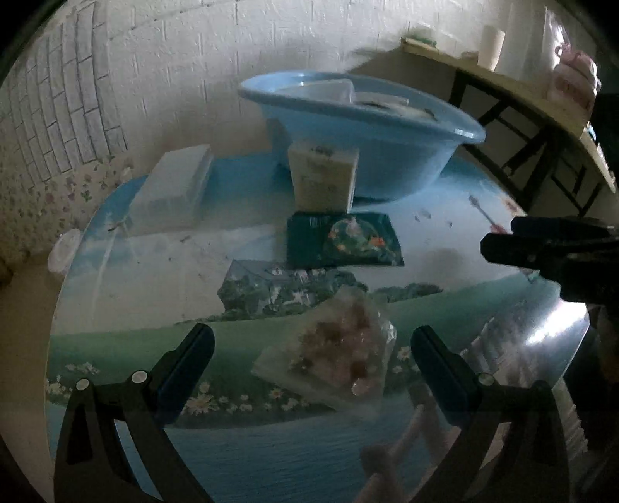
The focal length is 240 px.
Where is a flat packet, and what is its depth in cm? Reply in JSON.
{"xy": [342, 240], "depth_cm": 16.4}
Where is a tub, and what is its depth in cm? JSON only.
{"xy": [174, 190], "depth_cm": 16.3}
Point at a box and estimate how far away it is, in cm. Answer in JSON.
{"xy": [323, 180], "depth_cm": 15.7}
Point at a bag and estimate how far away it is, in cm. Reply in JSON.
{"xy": [329, 358], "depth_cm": 11.3}
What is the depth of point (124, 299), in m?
0.130
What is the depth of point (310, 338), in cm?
12.0
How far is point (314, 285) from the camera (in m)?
0.149
